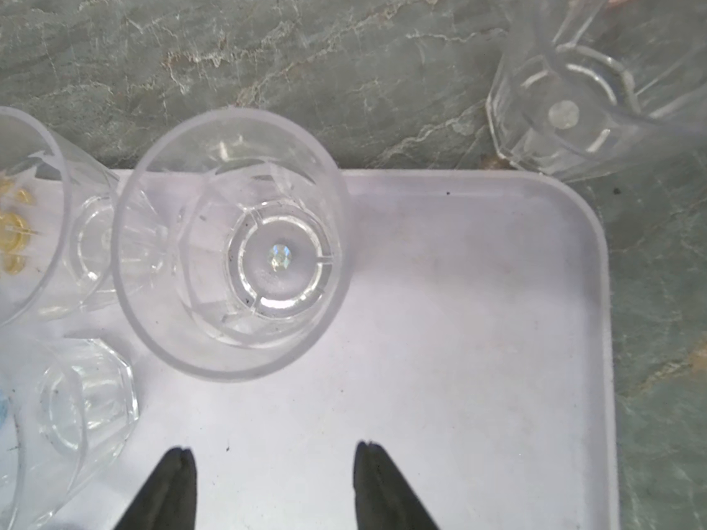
| depth reading for the point at [373, 381] | 21 cm |
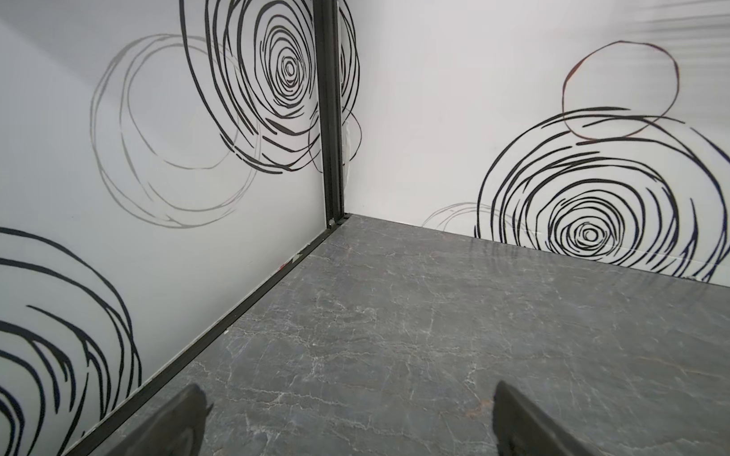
| depth reading for the point at [159, 427] | 7 cm |
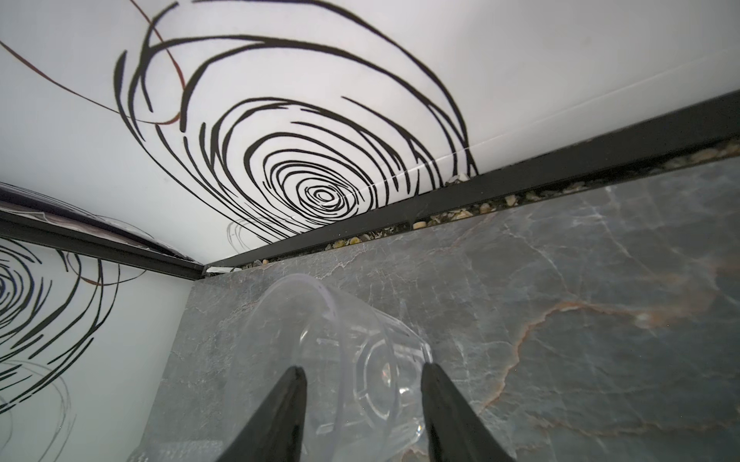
| depth reading for the point at [260, 176] | 26 cm |
